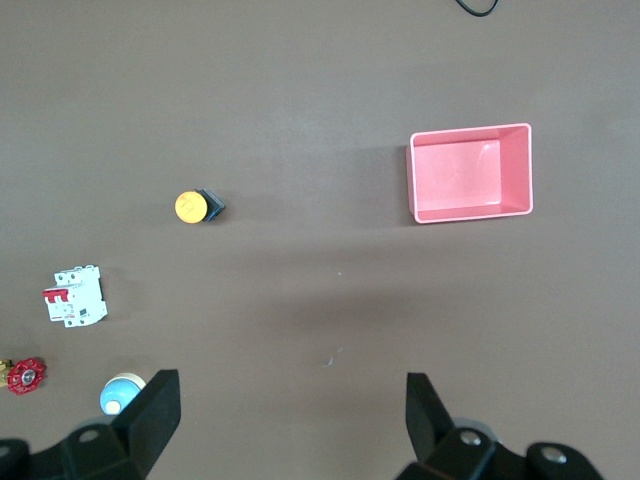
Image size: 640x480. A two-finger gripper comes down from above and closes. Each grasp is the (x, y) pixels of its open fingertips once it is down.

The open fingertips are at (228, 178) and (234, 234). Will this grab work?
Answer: No

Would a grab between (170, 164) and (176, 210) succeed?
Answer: No

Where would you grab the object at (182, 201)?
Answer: [[194, 183], [203, 228]]

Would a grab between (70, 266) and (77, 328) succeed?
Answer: Yes

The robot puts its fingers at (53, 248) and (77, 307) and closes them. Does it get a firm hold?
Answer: No

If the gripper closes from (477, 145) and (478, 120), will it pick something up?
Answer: Yes

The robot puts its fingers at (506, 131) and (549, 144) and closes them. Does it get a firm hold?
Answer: No

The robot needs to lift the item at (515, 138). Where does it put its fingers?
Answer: [[460, 123], [461, 145]]

